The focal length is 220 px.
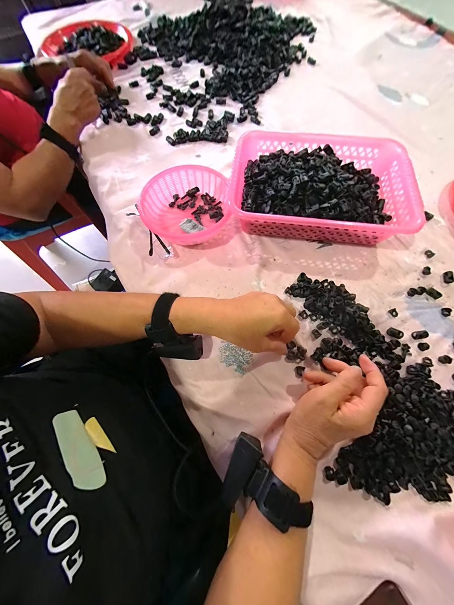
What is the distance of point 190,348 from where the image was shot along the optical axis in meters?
0.304

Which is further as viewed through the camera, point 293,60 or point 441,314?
point 293,60

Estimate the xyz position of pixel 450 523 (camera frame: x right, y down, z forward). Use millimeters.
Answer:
(261, 258, 253)

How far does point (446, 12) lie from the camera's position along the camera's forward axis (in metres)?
0.868

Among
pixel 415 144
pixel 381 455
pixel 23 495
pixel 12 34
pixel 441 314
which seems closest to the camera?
pixel 23 495

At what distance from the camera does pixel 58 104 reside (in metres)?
0.466

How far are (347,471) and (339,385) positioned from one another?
0.423ft

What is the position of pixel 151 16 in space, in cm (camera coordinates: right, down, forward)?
(-26.0, -99.2, 75.4)

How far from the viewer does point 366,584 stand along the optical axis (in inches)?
9.55

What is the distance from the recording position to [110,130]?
0.530m

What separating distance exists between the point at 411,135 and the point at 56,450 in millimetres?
860

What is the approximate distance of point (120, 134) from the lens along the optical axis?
1.724 ft

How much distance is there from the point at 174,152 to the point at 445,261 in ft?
1.921

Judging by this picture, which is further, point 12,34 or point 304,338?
point 12,34

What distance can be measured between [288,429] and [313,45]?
1061mm

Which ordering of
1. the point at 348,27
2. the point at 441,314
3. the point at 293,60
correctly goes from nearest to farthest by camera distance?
the point at 441,314 < the point at 293,60 < the point at 348,27

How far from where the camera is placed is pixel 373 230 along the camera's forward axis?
35.0 cm

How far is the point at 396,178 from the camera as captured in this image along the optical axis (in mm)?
394

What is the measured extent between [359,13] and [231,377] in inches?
49.50

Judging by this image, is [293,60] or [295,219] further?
[293,60]

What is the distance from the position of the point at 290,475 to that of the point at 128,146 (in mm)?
686

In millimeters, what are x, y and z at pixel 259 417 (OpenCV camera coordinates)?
(44, 157, 297)

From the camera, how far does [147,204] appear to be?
0.405 meters
